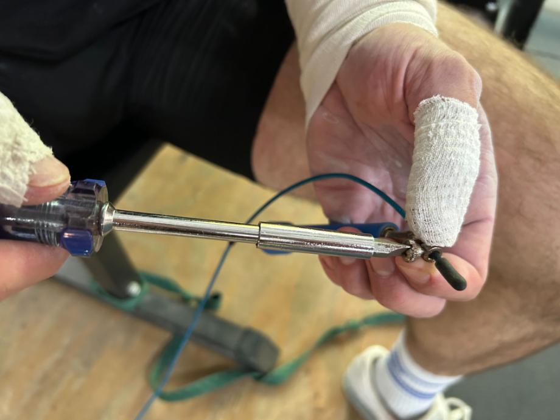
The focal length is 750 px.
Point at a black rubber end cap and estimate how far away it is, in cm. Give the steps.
Position in the image: (448, 271)
Edge pixels: (432, 252), (464, 289)
Span in pixels = √((464 − 432)² + (289 − 252)²) = 49 px
Actual span ≈ 1.8 cm
Depth = focal length × actual span / span in pixels = 750 × 1.8 / 49 = 27.6 cm
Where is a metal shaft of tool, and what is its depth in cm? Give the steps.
Position in the image: (255, 234)
Edge pixels: (101, 217), (406, 249)
Span in pixels = √((406 − 101)² + (249 − 217)²) = 307 px
Actual span ≈ 11.9 cm
Depth = focal length × actual span / span in pixels = 750 × 11.9 / 307 = 29.1 cm
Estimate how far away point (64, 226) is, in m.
0.282
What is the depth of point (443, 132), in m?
0.290
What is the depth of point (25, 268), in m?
0.290
